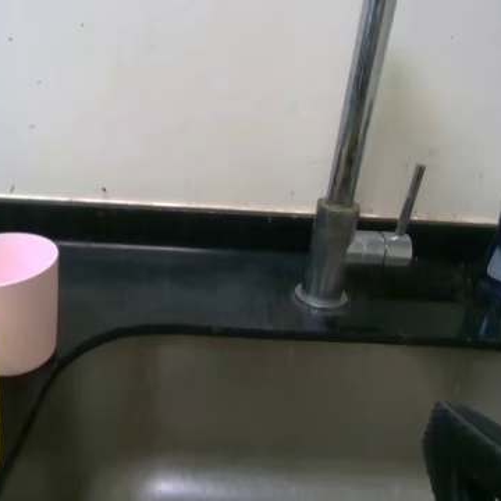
Would turning the camera to the left make the faucet drift toward the edge of the frame?
[a] no
[b] yes
[b]
Which thirds line would the faucet have to cross the centre of the frame to reach: left or right?
[a] right
[b] left
[b]
